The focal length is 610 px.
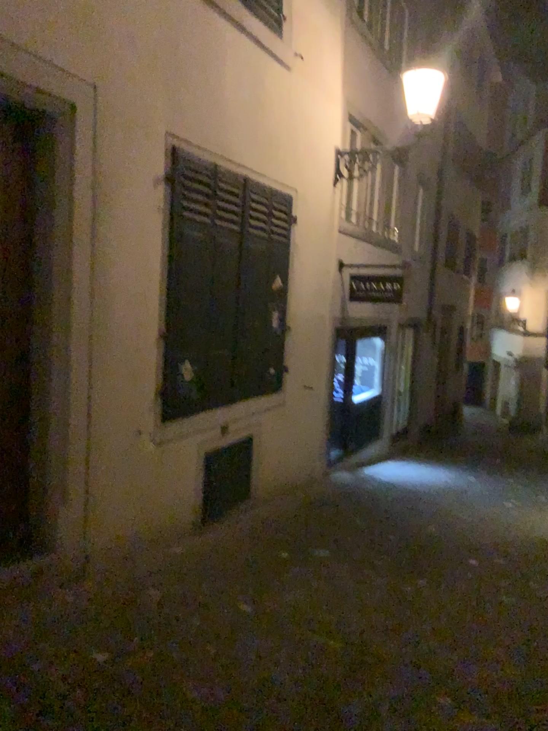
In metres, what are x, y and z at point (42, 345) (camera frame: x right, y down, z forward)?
(-1.35, -0.07, 3.57)

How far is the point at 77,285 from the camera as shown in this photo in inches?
144

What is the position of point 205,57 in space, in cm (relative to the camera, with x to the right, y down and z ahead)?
(-51, -228, 460)

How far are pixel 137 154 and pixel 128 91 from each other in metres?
0.38

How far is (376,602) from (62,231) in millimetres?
3030

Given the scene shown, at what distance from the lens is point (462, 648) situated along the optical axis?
3.32 meters

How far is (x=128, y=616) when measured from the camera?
337 centimetres

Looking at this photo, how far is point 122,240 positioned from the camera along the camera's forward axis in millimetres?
3975

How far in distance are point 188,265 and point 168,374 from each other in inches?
33.8

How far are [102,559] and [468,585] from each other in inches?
96.3

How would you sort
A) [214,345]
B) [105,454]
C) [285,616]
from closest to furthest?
[285,616]
[105,454]
[214,345]

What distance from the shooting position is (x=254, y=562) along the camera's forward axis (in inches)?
159

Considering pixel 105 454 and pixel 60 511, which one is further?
pixel 105 454

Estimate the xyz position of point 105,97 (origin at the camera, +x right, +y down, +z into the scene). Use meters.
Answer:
(-1.02, -1.58, 3.69)

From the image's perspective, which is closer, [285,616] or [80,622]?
[80,622]

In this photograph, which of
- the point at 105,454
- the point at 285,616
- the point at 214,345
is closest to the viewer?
the point at 285,616

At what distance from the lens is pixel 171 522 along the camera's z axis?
4.75m

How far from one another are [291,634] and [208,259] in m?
2.82

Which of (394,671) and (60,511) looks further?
(60,511)

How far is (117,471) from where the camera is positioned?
416cm

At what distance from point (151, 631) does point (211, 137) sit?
353 cm

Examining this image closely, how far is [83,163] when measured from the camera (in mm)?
3588

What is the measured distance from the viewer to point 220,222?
4895mm
